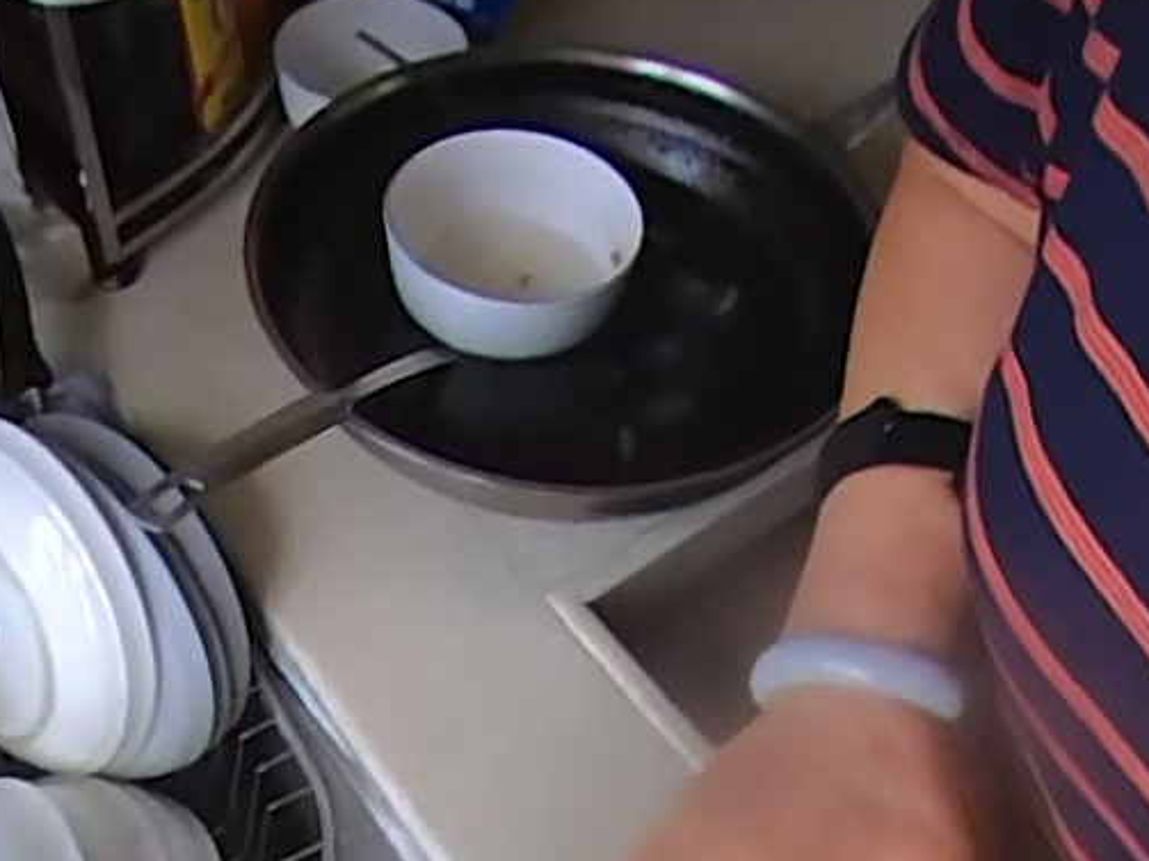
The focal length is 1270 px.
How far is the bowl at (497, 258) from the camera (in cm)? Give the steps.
Opposite edges: (384, 233), (644, 233)
Actual size: about 14.3 cm
Size in pixels = 644 - 384 = 260 px
Distance = focal length * actual size / size in pixels = 1270 * 14.3 / 260 = 69.8 cm
